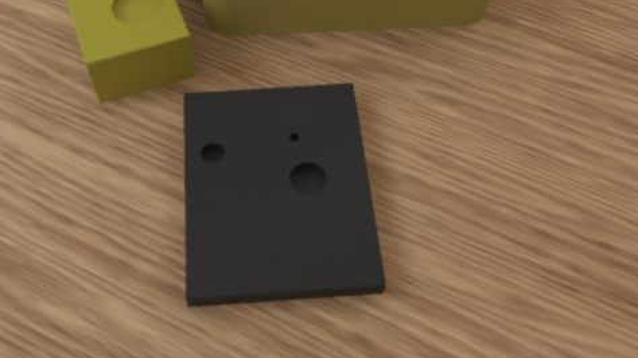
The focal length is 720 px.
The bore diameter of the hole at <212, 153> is 10 mm.
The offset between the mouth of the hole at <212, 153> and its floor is 5 mm.
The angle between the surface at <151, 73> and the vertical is 0 degrees.
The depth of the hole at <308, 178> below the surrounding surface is 5 mm.
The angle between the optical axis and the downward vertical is 30 degrees.
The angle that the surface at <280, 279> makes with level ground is 0 degrees.
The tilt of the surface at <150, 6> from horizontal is 0 degrees.
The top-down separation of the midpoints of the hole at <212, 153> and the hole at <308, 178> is 40 mm.
